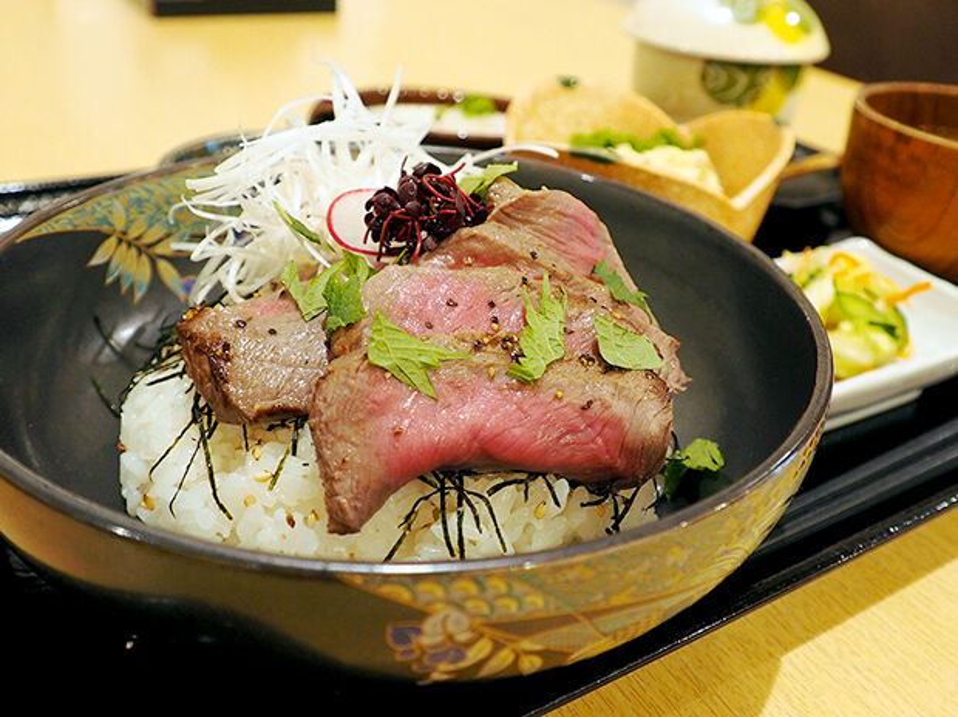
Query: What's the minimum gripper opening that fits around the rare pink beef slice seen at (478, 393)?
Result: 4.1 cm
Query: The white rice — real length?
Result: 12.0 cm
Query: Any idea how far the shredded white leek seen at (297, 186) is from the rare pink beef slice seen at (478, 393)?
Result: 10.4 cm
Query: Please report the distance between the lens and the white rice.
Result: 28.4 cm
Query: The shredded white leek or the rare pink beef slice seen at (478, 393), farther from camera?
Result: The shredded white leek
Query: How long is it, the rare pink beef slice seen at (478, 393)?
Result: 7.4 cm
